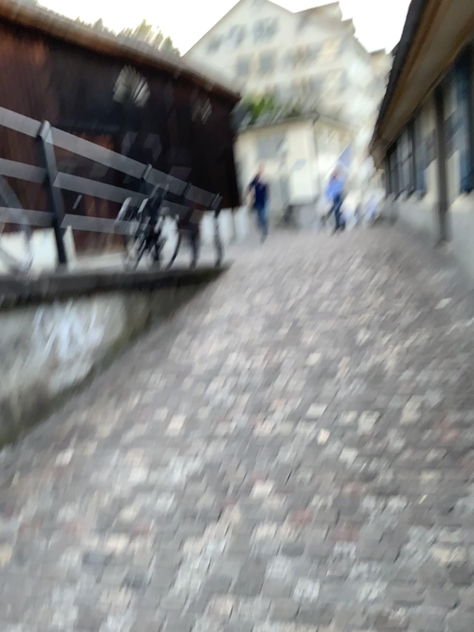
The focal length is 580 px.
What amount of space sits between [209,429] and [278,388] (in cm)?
70

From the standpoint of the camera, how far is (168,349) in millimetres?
4928

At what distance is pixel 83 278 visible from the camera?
4260mm

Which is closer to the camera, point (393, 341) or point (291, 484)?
point (291, 484)

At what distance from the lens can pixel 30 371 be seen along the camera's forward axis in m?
3.62

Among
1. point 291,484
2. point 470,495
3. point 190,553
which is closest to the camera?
point 190,553

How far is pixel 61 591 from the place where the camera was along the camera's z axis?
2118mm

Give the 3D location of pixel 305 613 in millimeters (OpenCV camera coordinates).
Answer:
(218, 946, 1862)

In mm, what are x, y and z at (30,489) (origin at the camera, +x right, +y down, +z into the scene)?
(-1019, 861, 2904)

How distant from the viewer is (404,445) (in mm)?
2898

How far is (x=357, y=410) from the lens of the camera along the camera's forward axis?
3.39 meters

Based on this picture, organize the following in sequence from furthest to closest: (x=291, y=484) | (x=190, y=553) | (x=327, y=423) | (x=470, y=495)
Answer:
(x=327, y=423) → (x=291, y=484) → (x=470, y=495) → (x=190, y=553)

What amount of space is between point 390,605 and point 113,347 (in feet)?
11.3

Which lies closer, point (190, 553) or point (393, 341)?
point (190, 553)

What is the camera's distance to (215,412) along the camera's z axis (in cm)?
360

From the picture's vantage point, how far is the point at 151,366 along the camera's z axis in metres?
4.60

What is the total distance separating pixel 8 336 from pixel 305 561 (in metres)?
2.15

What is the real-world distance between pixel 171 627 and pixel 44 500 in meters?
1.15

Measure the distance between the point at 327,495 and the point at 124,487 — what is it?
0.98 m

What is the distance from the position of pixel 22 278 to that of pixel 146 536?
1839 millimetres

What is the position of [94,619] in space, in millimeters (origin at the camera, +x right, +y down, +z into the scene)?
(-476, 1011, 1959)

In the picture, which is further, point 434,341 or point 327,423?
point 434,341

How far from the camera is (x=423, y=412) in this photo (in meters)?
3.24
